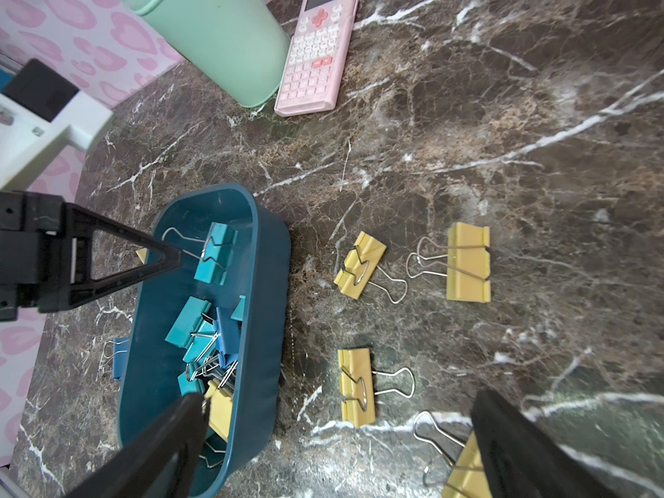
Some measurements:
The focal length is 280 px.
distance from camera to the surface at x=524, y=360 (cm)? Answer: 17.9
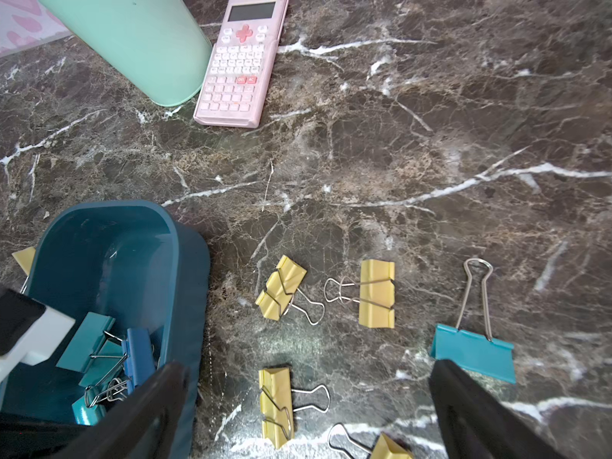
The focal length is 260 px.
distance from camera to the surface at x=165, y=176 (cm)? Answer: 30.9
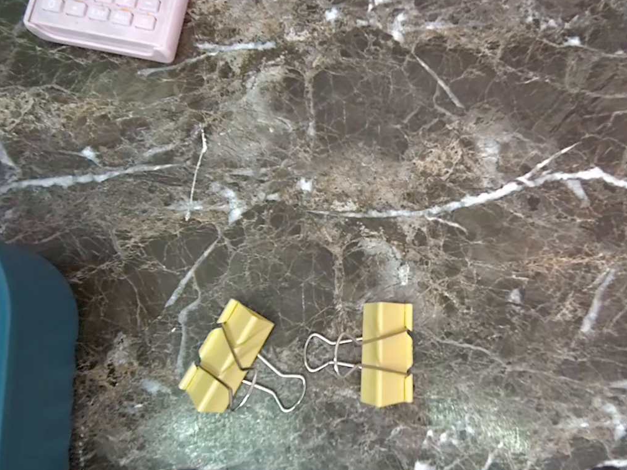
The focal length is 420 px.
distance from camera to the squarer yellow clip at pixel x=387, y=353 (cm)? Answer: 21.3
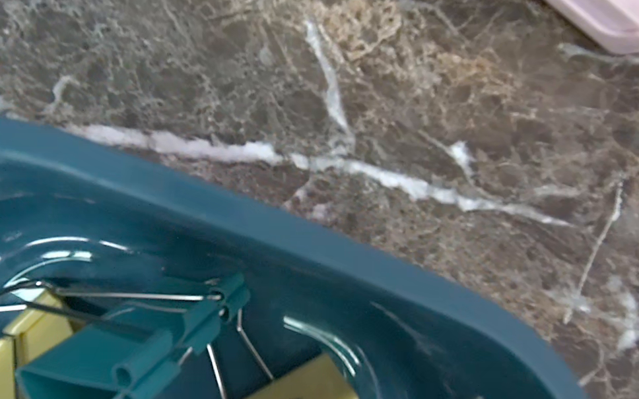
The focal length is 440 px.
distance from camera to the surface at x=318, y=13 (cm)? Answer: 14.2
